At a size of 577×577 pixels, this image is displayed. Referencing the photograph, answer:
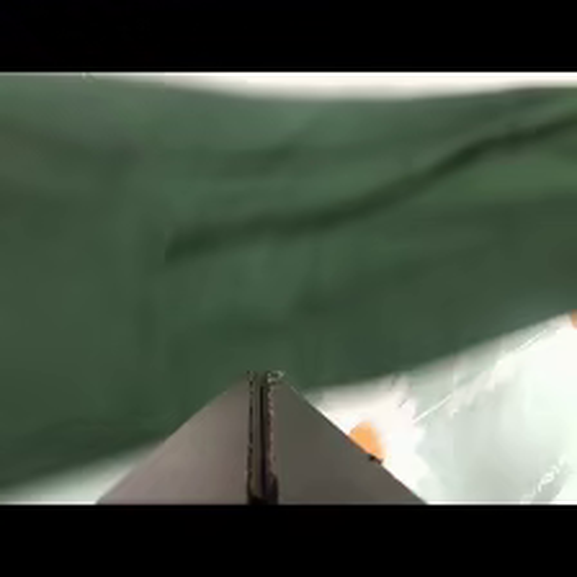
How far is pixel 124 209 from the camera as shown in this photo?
0.305 m

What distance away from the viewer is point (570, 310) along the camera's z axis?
573 millimetres

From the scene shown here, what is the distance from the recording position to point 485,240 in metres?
0.498

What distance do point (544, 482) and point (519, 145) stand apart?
0.290m

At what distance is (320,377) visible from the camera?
0.375 metres

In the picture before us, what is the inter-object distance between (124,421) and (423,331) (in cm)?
23.3

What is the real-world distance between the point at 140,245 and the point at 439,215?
25.0 centimetres

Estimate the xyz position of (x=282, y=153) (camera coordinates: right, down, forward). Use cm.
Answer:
(0.8, -8.8, 37.3)

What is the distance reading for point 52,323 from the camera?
280mm

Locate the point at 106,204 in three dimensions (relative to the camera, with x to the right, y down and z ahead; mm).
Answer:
(-78, -45, 300)

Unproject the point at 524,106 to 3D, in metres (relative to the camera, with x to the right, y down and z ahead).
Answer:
(0.230, -0.173, 0.558)

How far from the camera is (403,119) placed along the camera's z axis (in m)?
0.449

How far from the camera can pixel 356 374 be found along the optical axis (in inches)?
15.54

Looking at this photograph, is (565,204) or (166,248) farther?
(565,204)

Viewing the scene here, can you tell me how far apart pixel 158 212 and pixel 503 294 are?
12.43 inches

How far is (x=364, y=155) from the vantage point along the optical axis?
42.0 cm

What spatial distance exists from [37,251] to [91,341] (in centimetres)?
4.8

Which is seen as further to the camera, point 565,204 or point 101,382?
point 565,204

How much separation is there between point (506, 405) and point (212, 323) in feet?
0.927

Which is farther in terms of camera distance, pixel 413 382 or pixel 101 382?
pixel 413 382

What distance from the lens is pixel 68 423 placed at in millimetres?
280
